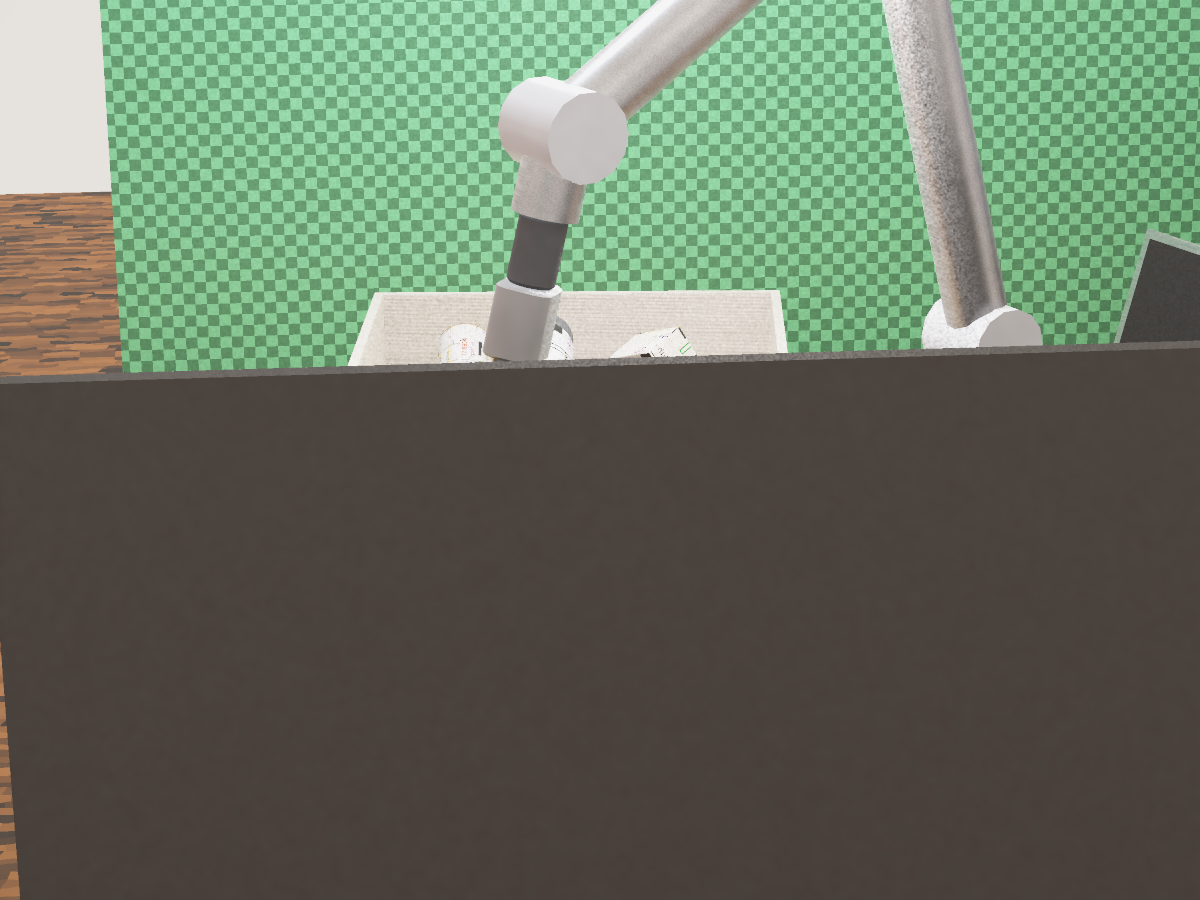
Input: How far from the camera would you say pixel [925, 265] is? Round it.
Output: about 3.3 metres
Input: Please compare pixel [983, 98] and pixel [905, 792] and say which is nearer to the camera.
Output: pixel [905, 792]
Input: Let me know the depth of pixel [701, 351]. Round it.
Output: about 3.0 metres
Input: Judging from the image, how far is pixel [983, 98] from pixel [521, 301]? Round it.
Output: about 1.0 metres
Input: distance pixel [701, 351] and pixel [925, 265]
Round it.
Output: about 0.4 metres
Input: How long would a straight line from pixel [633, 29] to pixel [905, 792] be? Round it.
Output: about 0.6 metres
